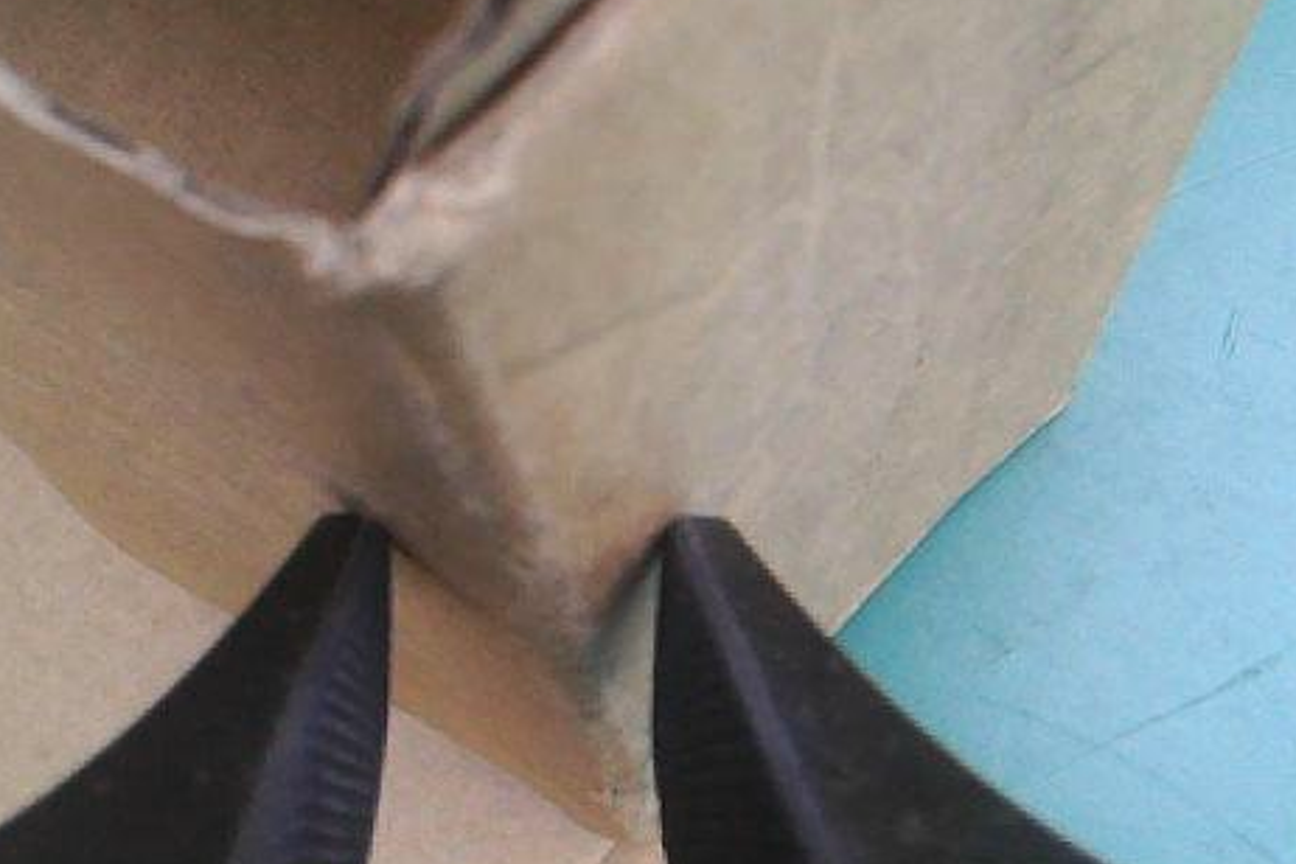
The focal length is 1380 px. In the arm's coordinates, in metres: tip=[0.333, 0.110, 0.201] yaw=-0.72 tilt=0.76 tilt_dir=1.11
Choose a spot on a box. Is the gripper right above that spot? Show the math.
Box: pixel (540, 102)
Going straight down, the gripper lands at: (523, 613)
Gap right in the picture ≈ 0.014 m
Gap up in the picture ≈ 0.019 m
Picture right, in the arm's axes = (cos(yaw), sin(yaw)) = (cos(-0.72), sin(-0.72)) = (0.752, -0.659)
Picture up, in the arm's axes = (-sin(yaw), cos(yaw)) = (0.659, 0.752)
Move = gap right * picture right + gap up * picture up = 0.014 * (0.752, -0.659) + 0.019 * (0.659, 0.752) = (0.023, 0.005) m
New position = tip + move = (0.333, 0.110) + (0.023, 0.005) = (0.356, 0.115) m
Distance to move = sqrt(0.023^2 + 0.005^2) = 0.024 m
Lined up (within 0.02 m)? 0.024 >= 0.02, so no
